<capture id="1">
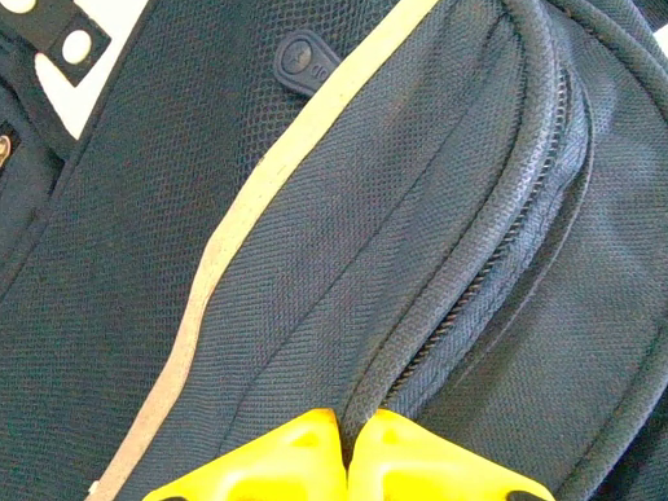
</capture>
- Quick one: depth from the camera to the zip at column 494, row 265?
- 0.103 meters
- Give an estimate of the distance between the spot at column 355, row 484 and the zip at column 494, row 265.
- 0.055 meters
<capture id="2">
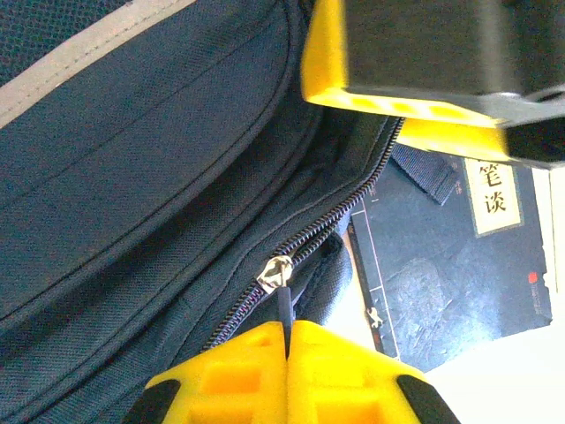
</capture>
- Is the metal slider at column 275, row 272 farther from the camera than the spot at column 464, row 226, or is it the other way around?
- the spot at column 464, row 226
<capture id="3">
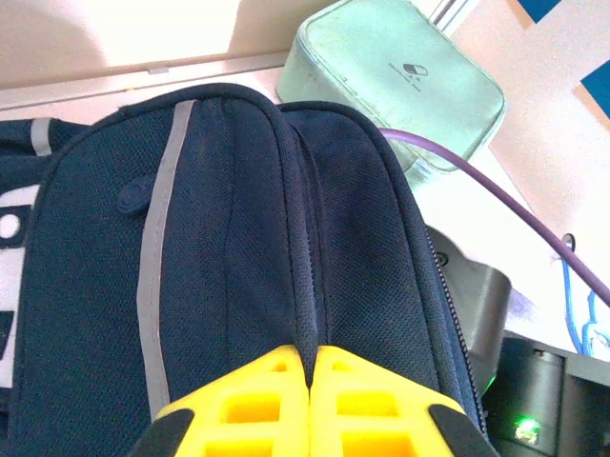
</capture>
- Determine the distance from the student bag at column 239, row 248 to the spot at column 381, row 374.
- 0.062 meters
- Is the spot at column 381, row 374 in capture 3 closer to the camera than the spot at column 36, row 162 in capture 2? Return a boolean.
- true
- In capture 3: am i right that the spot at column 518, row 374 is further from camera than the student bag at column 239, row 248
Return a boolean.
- true
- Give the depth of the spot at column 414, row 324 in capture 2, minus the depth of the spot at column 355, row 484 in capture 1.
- 0.162 meters
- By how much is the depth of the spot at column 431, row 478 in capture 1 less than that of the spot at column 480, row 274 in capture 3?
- 0.064 meters
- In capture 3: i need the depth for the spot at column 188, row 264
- 0.127 meters
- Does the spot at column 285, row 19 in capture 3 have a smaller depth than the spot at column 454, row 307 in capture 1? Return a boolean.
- false
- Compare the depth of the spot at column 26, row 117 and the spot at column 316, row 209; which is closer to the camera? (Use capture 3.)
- the spot at column 316, row 209
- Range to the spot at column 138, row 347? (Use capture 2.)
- 0.136 meters
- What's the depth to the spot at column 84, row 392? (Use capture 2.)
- 0.133 meters
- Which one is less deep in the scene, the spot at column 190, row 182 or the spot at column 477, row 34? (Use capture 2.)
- the spot at column 477, row 34
